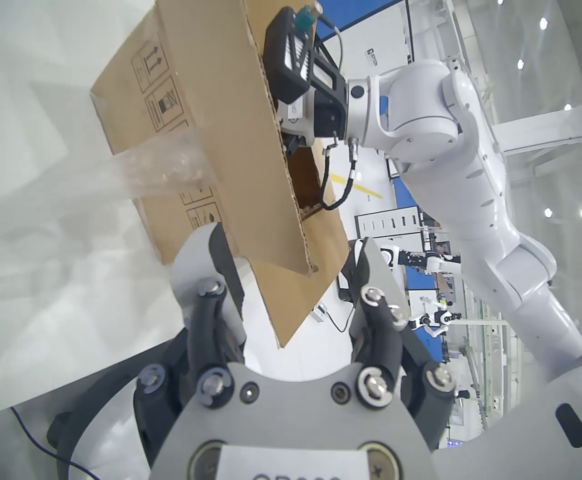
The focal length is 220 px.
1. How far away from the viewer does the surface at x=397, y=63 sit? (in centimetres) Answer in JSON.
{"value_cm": 300.2}
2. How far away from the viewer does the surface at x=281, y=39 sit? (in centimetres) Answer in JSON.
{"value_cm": 16.2}
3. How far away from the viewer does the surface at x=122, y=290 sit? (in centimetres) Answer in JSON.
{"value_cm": 26.1}
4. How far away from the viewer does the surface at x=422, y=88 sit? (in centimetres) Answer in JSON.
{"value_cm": 22.4}
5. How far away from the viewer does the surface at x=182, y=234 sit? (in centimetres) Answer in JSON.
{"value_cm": 25.4}
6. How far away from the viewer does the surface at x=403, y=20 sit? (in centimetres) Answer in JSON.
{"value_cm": 230.7}
